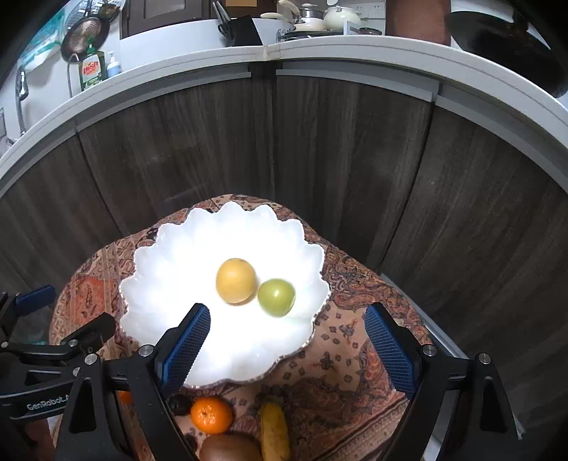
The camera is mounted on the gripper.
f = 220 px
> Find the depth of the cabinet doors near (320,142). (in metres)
0.375
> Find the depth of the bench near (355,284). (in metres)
0.316
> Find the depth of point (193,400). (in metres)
0.199
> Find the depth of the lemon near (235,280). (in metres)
0.257
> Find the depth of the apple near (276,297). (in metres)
0.252
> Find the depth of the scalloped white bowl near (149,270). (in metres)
0.288
